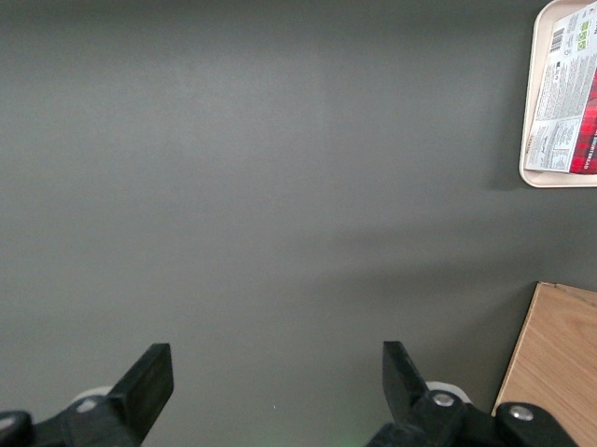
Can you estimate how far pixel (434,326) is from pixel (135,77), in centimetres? 62.3 centimetres
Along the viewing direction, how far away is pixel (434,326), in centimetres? 62.5 centimetres
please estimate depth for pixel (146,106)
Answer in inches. 21.2 inches
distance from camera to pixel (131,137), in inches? 21.6 inches
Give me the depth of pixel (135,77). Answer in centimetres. 52.9 centimetres
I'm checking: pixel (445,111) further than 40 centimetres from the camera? Yes
